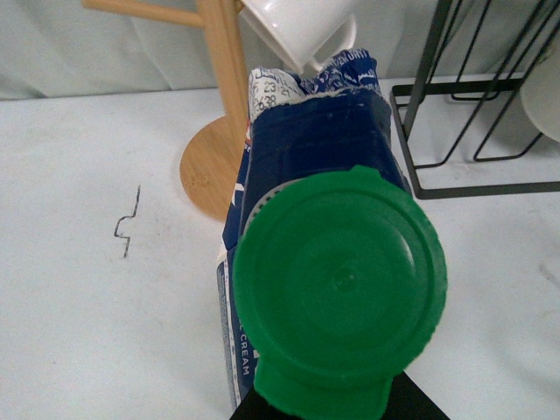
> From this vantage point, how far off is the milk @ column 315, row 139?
Approx. 73 mm.
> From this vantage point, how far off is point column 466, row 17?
Approx. 275 mm.
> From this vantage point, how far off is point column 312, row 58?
Approx. 236 mm.
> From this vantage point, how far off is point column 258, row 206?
Approx. 71 mm.
